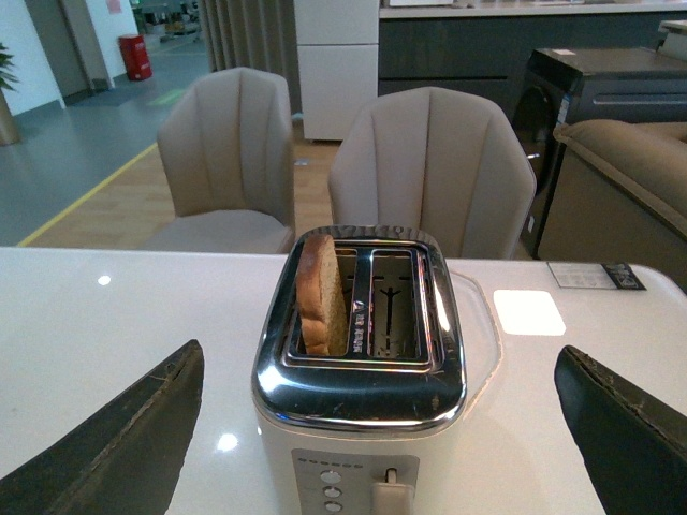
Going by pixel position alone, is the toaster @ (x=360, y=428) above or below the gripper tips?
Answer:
The toaster @ (x=360, y=428) appears below the gripper tips in the image.
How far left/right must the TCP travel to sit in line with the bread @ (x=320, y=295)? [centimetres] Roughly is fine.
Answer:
For the bread @ (x=320, y=295): 3 centimetres to the left.
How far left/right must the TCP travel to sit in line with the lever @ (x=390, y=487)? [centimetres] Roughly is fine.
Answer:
For the lever @ (x=390, y=487): 2 centimetres to the right.
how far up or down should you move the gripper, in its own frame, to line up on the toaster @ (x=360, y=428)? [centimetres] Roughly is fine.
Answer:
For the arm to point straight at the toaster @ (x=360, y=428), its up/down shift in the gripper frame is 15 centimetres down.
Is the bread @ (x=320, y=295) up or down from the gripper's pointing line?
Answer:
To aim directly at the bread @ (x=320, y=295), the end effector must shift, in its own frame, down.
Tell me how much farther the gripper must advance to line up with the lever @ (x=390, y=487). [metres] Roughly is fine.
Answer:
0.10 metres forward.
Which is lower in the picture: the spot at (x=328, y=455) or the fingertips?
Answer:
The spot at (x=328, y=455) is lower in the picture.
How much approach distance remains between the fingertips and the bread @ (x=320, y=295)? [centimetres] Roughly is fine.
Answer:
The bread @ (x=320, y=295) is 20 centimetres ahead.
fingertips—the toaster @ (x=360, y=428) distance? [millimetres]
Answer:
approx 186 millimetres
